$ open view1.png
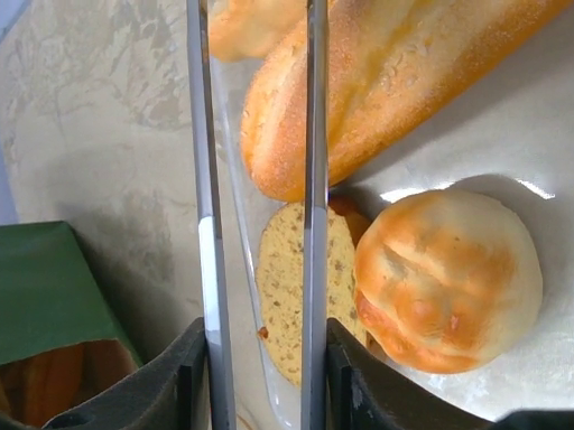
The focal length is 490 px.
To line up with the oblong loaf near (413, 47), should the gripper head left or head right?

Right

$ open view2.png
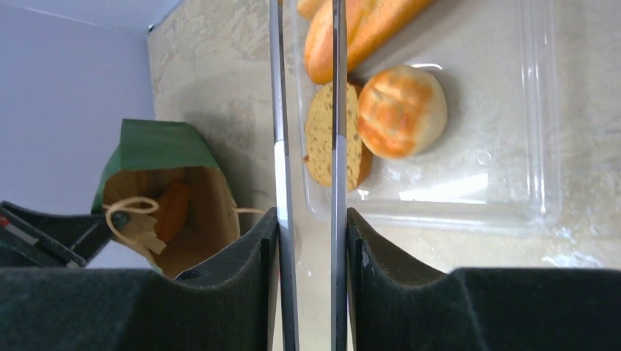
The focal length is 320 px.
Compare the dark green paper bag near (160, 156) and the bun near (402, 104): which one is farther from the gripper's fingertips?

The dark green paper bag

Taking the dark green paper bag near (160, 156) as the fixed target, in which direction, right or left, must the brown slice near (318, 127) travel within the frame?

Left

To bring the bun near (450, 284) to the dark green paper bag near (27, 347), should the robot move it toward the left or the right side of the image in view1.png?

Left

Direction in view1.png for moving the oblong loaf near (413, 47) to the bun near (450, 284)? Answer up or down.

Down

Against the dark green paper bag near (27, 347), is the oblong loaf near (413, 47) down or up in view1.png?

Up

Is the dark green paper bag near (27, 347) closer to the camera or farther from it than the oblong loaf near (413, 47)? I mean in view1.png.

Farther

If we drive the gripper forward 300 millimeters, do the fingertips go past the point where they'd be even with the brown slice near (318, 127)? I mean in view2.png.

Yep

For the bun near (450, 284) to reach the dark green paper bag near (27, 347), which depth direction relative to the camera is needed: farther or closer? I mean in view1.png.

Farther

